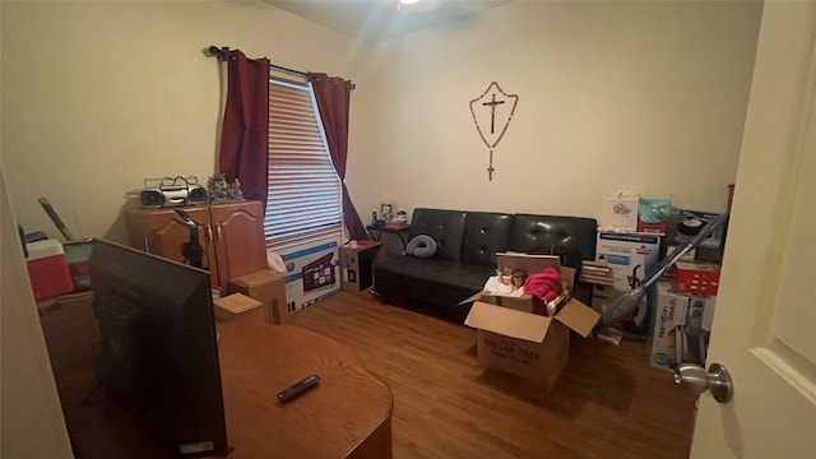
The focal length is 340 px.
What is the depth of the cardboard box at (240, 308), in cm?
214.6
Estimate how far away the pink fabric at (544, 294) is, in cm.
202.7
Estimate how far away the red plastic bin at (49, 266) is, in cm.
151.2
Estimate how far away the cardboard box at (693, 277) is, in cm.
212.1
